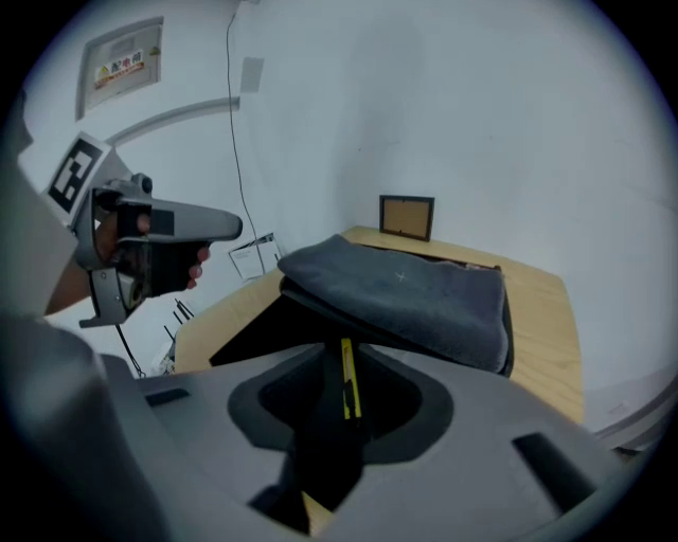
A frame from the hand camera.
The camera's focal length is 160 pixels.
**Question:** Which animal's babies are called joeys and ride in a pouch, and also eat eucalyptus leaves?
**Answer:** The koala

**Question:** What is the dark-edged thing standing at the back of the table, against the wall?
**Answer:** A picture frame, seemingly turned backwards

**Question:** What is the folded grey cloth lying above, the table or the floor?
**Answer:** The table

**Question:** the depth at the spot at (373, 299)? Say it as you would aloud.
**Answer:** one hundred forty-one millimetres

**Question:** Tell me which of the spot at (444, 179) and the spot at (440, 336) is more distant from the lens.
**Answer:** the spot at (444, 179)

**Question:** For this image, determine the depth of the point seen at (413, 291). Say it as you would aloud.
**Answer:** one hundred forty-one millimetres

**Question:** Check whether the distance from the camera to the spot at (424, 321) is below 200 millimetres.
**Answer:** yes

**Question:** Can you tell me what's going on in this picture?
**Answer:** A fisheye view from a gripper shows a wooden table with a folded dark grey cloth on it, while a hand on the left holds another gripper device with a black-and-white marker.

